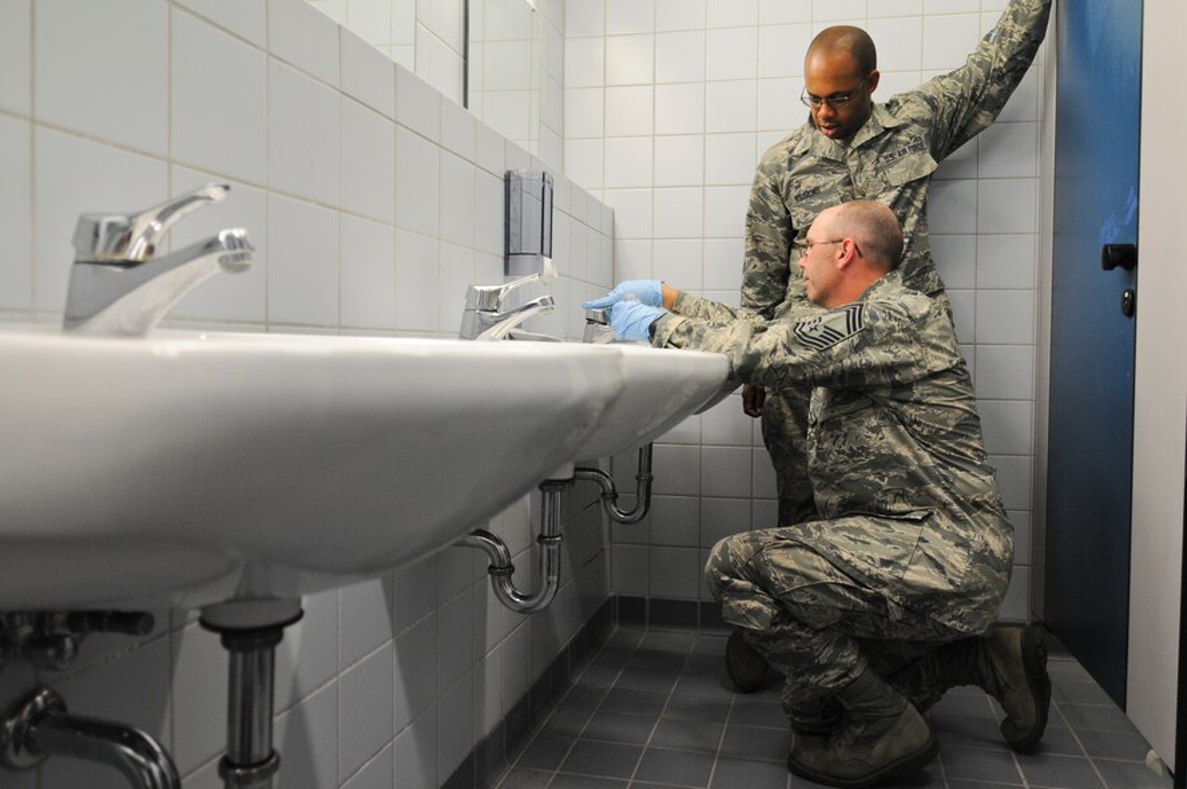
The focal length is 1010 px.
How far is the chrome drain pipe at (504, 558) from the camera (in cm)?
154.6
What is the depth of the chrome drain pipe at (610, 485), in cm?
239.8
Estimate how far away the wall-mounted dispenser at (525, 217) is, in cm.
192.9
